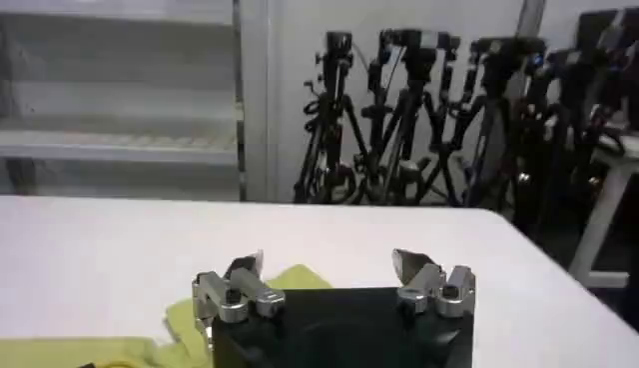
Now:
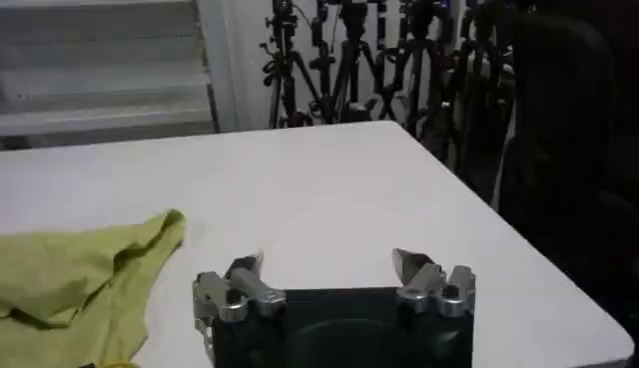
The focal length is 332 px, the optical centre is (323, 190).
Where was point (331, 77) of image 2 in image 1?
[384, 128]
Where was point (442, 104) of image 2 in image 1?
[520, 176]
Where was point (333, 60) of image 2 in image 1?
[390, 110]
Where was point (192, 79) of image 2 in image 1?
[223, 112]
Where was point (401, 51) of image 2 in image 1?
[465, 106]
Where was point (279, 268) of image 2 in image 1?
out of view
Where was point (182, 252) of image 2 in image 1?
out of view
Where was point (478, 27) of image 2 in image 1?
[564, 89]
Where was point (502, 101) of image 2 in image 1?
[596, 181]
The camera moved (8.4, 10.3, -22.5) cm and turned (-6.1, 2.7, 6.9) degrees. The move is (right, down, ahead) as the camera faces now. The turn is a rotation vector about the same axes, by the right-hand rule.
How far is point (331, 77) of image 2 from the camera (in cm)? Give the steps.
In image 1: (384, 128)
Lens distortion: small
Corrected for the turn = (384, 128) rotated by (6.1, -2.7, -6.9) degrees = (359, 85)
Parallax in x = 359 - 331 = 28 px
Pixels from centre = 359 - 323 = 36 px
Depth = (focal length · move right - pixels from centre · move ahead) / parallax = (332 · 8.4 - 36 · (-22.5)) / 28 = (2788.8 - (-810)) / 28 = 3598.8 / 28 = 128.5 cm
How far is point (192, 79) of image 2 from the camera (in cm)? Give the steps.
In image 1: (223, 112)
Lens distortion: small
Corrected for the turn = (223, 112) rotated by (6.1, -2.7, -6.9) degrees = (191, 86)
Parallax in y = 86 - 79 = 7 px, too small to triangulate
Depth ≈ 142.4 cm
